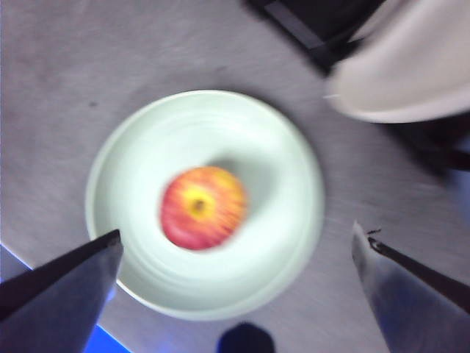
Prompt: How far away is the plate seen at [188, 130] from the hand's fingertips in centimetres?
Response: 18.7

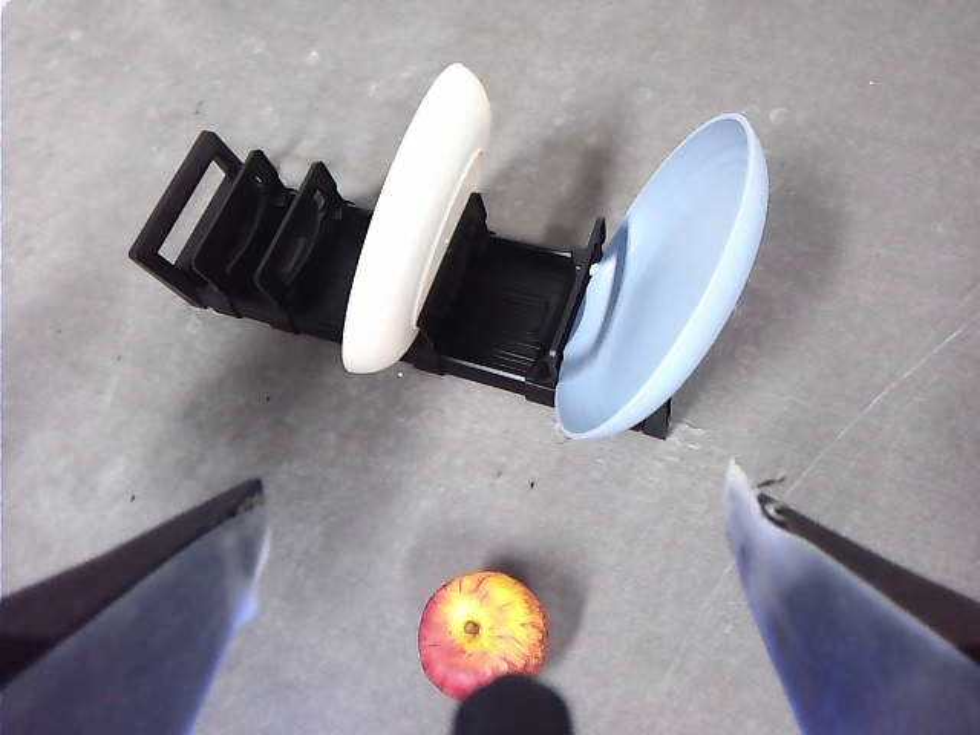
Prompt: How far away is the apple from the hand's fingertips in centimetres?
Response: 27.1

